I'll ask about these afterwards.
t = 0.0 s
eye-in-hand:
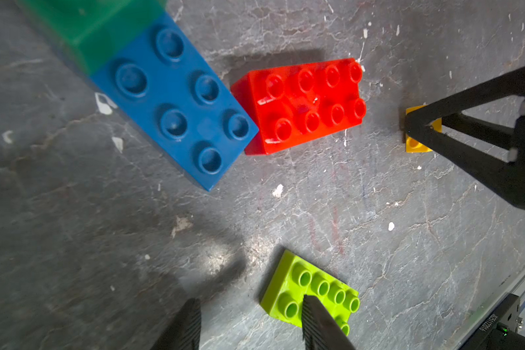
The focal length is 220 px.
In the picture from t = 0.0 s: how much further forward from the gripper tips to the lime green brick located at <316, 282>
2.4cm
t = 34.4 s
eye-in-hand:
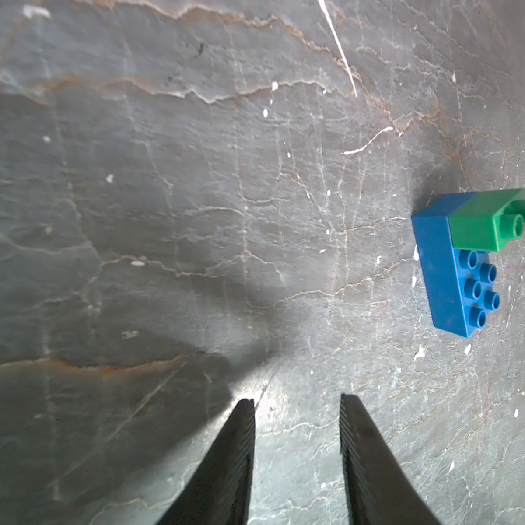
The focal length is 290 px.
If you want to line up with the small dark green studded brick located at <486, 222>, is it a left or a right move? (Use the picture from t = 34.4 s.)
right
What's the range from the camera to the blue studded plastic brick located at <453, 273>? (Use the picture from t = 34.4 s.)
14.2cm
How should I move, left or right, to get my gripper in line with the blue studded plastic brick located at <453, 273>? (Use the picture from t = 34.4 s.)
right
